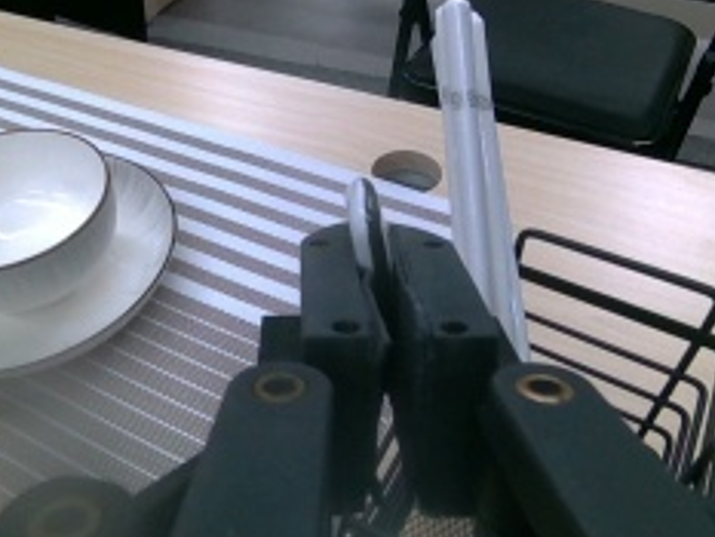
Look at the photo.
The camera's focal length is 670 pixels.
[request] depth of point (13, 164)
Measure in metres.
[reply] ~0.384 metres
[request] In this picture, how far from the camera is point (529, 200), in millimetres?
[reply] ~461 millimetres
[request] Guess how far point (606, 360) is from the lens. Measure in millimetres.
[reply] ~372 millimetres
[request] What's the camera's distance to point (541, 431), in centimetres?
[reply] ~6.6 centimetres
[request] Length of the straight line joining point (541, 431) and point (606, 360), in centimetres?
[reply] ~32.9 centimetres
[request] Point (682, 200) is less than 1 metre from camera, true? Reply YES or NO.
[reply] YES
